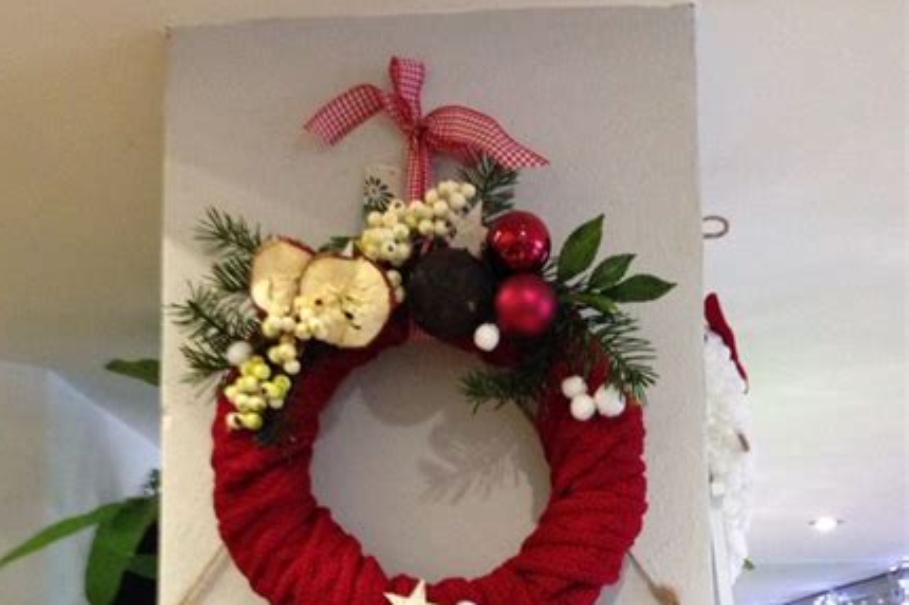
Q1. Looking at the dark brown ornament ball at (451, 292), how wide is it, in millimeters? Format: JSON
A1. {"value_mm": 61}

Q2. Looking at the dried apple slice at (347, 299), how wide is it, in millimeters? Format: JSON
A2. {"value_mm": 65}

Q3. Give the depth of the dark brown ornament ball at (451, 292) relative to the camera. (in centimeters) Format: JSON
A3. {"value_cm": 123}

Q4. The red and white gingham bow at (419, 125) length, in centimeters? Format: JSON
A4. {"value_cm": 16}

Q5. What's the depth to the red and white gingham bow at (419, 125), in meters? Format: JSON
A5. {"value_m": 1.31}

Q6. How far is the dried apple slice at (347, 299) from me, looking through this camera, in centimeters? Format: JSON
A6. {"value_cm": 122}

